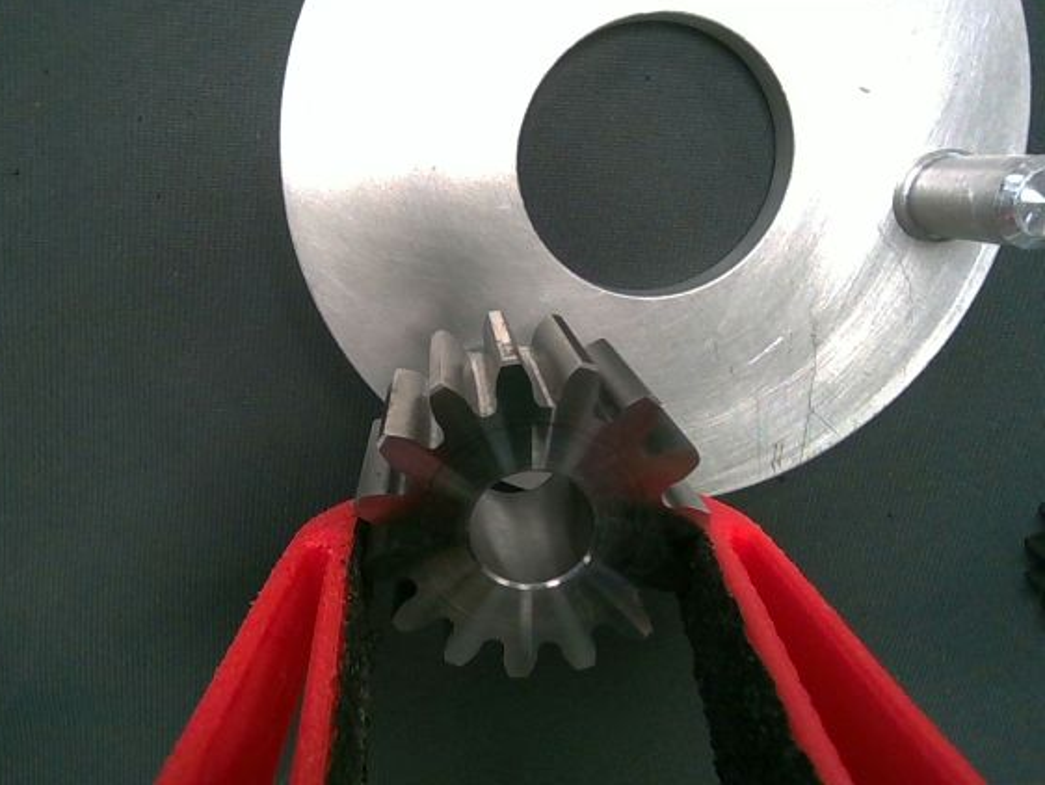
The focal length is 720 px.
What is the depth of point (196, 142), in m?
0.130
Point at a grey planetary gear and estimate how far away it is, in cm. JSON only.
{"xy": [517, 454], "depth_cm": 8.2}
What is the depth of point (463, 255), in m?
0.129
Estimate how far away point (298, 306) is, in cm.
13.7
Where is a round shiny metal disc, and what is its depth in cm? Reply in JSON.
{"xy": [873, 13], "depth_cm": 11.9}
